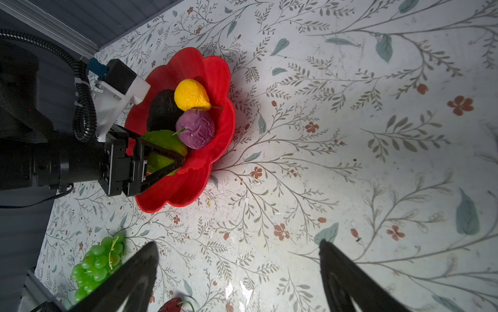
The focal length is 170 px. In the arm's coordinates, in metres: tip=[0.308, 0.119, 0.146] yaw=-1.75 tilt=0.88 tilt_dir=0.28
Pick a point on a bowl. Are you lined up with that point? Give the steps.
Bowl: at (215, 70)
Going straight down, the gripper lands at: (292, 228)
Offset right in the picture ≈ -0.088 m
Offset up in the picture ≈ 0.213 m
Picture right, in the arm's axes = (cos(yaw), sin(yaw)) = (cos(-1.75), sin(-1.75)) = (-0.178, -0.984)
Picture up, in the arm's axes = (-sin(yaw), cos(yaw)) = (0.984, -0.178)
Move = offset right · picture right + offset up · picture up = -0.088 · (-0.178, -0.984) + 0.213 · (0.984, -0.178) = (0.225, 0.049) m
Goal = tip + move = (0.308, 0.119) + (0.225, 0.049) = (0.533, 0.168) m
Distance to move = √(0.225² + 0.049²) = 0.230 m
Lined up (within 0.02 m)? 0.230 ≥ 0.02, so no
